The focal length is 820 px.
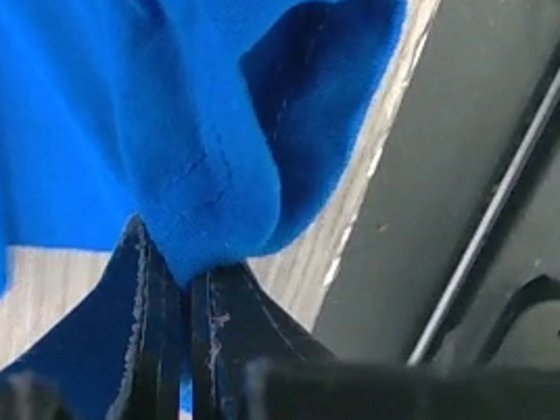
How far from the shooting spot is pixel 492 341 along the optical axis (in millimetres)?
263

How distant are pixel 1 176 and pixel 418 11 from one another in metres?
0.121

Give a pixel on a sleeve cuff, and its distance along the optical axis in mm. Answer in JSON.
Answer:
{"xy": [293, 72], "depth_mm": 148}

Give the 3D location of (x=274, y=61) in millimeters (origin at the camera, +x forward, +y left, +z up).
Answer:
(149, 1, 27)

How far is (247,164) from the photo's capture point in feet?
0.417

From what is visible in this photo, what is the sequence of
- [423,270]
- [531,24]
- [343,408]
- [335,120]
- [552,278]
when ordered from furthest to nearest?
[423,270]
[552,278]
[531,24]
[335,120]
[343,408]

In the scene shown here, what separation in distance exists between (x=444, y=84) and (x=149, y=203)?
12.1 centimetres

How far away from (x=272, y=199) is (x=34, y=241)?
0.443 ft

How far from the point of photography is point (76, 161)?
0.221 meters

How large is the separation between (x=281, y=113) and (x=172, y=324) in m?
0.059

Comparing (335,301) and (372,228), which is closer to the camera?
(372,228)

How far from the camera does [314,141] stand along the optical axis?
140mm

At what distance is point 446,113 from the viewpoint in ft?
0.762

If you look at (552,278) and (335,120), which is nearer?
(335,120)

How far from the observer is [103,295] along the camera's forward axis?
10.1cm

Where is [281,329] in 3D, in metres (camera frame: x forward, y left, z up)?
(0.092, 0.000, -0.013)

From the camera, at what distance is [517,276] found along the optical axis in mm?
247

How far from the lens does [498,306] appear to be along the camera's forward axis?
0.839 ft
